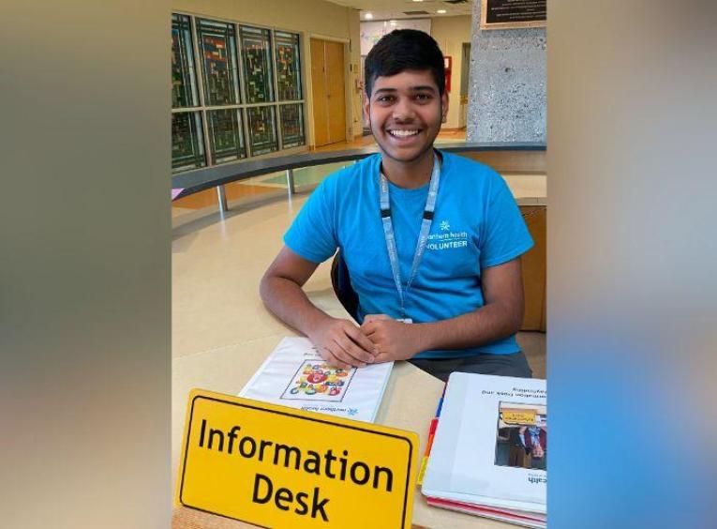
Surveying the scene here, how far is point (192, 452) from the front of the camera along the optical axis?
482 millimetres

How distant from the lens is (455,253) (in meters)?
1.27

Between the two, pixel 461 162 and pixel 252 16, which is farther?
pixel 252 16

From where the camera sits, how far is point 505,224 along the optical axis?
1.29 metres

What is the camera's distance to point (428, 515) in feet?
2.01

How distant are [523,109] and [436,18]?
10037mm

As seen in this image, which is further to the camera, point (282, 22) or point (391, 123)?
point (282, 22)

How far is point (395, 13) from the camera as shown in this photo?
1158cm

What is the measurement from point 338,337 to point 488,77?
3.35 m

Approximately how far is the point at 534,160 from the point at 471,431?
280cm

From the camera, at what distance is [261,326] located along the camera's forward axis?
1.16 meters

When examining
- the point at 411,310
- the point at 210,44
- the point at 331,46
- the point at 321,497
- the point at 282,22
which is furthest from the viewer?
the point at 331,46

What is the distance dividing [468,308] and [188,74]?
6.61 m

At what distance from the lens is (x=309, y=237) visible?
1367mm

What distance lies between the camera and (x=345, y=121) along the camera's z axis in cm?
1084

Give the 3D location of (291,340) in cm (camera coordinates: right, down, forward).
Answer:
(-14, 16, 108)

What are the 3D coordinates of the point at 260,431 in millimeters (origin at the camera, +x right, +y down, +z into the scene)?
(-86, 146, 451)

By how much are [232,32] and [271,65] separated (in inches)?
40.9

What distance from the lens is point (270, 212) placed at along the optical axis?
2.25m

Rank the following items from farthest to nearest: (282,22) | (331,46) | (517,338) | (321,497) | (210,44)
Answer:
(331,46)
(282,22)
(210,44)
(517,338)
(321,497)

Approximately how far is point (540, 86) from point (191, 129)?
16.1 ft

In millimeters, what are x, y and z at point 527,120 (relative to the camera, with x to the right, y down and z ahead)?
(1241, -1058, 3795)

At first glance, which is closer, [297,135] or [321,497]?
[321,497]
